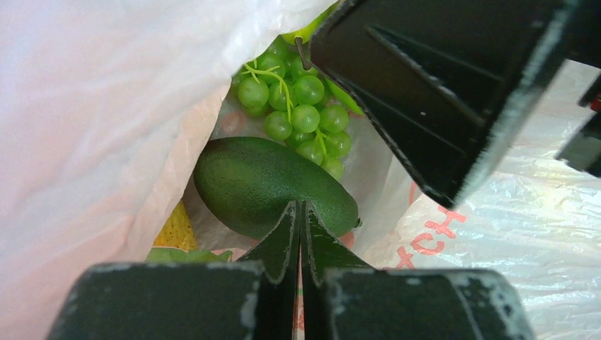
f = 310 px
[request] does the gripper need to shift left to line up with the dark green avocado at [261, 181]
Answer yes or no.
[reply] yes
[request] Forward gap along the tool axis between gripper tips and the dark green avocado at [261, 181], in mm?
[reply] ~11 mm
